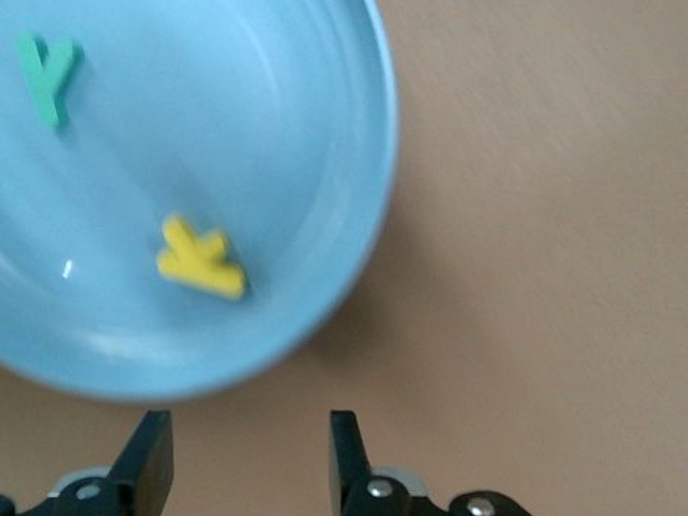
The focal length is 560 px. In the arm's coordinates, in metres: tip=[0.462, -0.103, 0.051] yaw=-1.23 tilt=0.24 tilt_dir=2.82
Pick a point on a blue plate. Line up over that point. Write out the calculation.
Blue plate: pixel (229, 97)
Going straight down, the gripper lands at: (280, 344)
Offset right in the image ≈ -0.016 m
Offset up in the image ≈ 0.096 m
Image right, in the arm's axes = (cos(yaw), sin(yaw)) = (cos(-1.23), sin(-1.23)) = (0.334, -0.942)
Image up, in the arm's axes = (-sin(yaw), cos(yaw)) = (0.942, 0.334)
Move = offset right × image right + offset up × image up = -0.016 × (0.334, -0.942) + 0.096 × (0.942, 0.334) = (0.085, 0.047) m
New position = tip + move = (0.462, -0.103) + (0.085, 0.047) = (0.547, -0.056) m
Length of the move = √(0.085² + 0.047²) = 0.097 m
Already lined up (within 0.02 m)? 0.097 ≥ 0.02, so no
